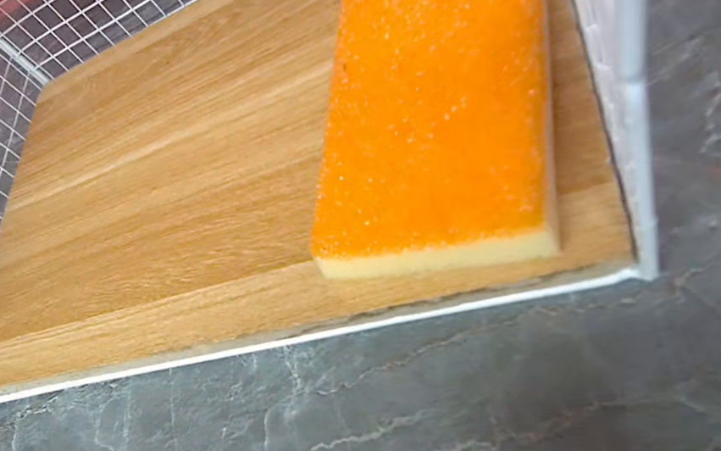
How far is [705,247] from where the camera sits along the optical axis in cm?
16.4

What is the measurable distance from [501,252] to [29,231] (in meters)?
0.240

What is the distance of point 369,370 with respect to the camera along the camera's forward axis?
185 mm

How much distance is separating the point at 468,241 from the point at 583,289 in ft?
0.124

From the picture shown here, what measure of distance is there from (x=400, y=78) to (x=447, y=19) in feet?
0.074

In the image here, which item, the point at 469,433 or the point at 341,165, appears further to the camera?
the point at 341,165

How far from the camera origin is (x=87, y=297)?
236 mm

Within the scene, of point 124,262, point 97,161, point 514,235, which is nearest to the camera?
point 514,235

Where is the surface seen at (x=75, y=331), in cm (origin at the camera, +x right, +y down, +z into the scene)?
(-12.3, 4.3, 23.0)

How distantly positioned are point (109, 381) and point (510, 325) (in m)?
0.165

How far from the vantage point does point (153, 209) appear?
0.244 meters

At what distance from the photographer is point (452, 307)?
17.8 centimetres

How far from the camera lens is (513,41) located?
17.9cm

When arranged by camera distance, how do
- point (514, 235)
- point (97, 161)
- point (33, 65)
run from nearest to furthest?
1. point (514, 235)
2. point (97, 161)
3. point (33, 65)

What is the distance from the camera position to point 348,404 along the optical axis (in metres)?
0.182

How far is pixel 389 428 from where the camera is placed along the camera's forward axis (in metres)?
0.174

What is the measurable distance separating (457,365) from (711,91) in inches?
4.09

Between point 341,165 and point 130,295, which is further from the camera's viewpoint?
point 130,295

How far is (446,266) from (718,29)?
0.106 meters

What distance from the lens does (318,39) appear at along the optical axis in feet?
0.818

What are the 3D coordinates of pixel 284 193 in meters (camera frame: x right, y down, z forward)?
(-0.030, -0.011, 0.216)

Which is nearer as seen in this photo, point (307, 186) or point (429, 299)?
point (429, 299)

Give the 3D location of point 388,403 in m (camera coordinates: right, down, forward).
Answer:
(0.008, 0.053, 0.178)
